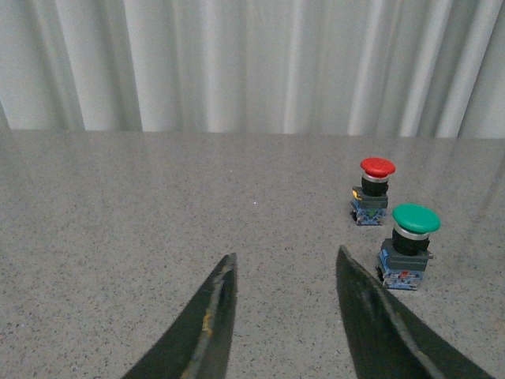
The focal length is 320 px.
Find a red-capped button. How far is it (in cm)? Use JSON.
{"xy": [377, 167], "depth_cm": 34.9}
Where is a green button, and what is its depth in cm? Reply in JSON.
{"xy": [414, 217], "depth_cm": 26.4}
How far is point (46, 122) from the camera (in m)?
0.694
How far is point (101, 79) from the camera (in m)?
0.645
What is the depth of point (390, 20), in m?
0.582
